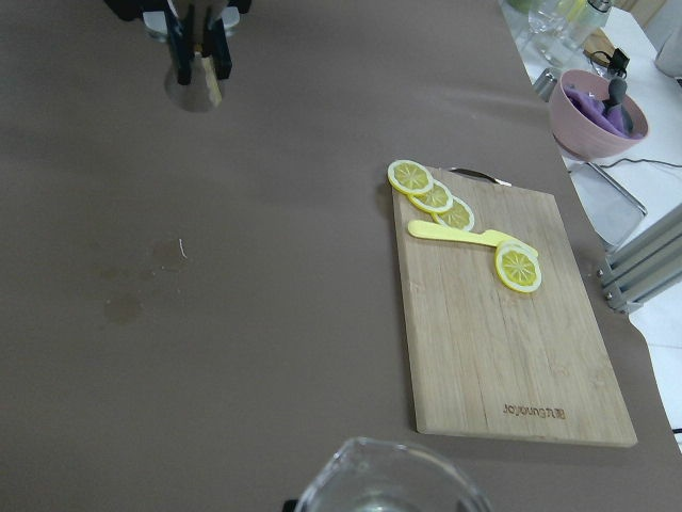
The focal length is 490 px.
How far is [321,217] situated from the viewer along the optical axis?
1.801 feet

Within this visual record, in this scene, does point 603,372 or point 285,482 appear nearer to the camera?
point 285,482

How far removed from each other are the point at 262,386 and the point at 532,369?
0.900 feet

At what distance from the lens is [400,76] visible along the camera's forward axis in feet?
2.48

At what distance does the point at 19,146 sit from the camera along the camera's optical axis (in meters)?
0.48

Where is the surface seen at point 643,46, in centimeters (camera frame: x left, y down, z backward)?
(-87.9, -60.7, -143.3)

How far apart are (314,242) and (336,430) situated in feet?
0.64

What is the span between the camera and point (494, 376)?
19.06 inches

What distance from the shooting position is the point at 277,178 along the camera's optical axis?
1.838 ft

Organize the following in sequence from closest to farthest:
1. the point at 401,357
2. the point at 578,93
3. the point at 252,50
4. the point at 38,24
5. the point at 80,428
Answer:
the point at 80,428 < the point at 401,357 < the point at 38,24 < the point at 252,50 < the point at 578,93

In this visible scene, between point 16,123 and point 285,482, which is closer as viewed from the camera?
point 285,482

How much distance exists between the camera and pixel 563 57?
1.16 meters

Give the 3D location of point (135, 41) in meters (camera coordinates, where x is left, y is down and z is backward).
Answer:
(0.257, -0.266, -0.613)

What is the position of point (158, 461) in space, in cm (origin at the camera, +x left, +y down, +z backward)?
(13.7, 15.4, -36.8)

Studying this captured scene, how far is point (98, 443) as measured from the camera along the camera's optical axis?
0.36 metres

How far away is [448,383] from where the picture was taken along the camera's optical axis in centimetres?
46.3

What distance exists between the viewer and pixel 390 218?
0.58 m

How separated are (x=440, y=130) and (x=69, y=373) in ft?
1.81

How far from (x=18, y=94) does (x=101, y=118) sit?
8.4 centimetres

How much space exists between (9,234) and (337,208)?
1.040ft

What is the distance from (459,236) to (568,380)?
0.19 metres

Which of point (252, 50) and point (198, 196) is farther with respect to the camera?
point (252, 50)

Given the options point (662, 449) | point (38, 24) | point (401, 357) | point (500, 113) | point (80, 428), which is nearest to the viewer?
point (80, 428)
